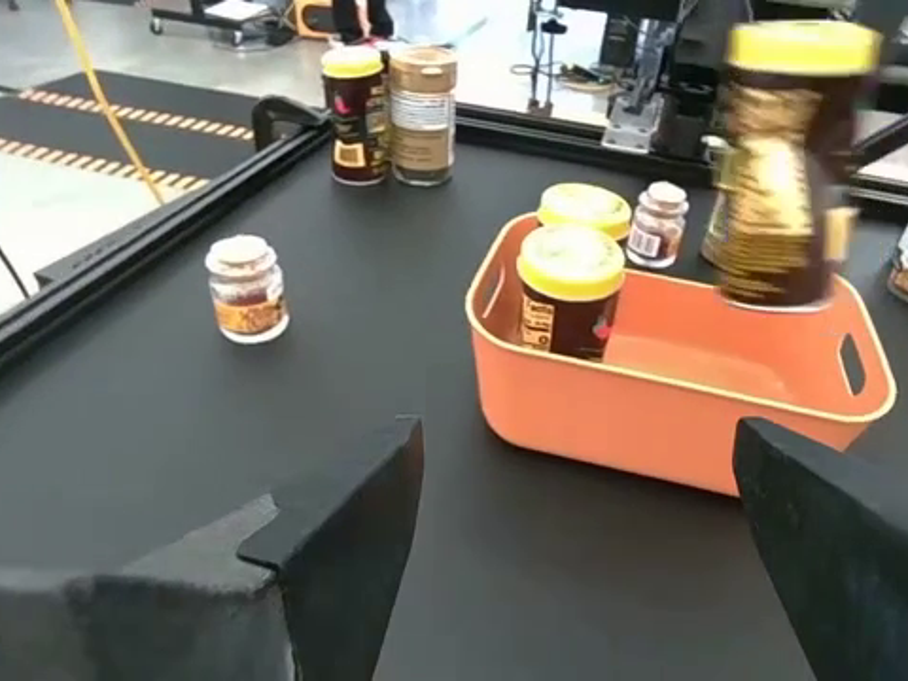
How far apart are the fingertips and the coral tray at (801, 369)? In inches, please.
12.1
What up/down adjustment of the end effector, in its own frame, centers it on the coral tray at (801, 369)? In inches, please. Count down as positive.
3.3
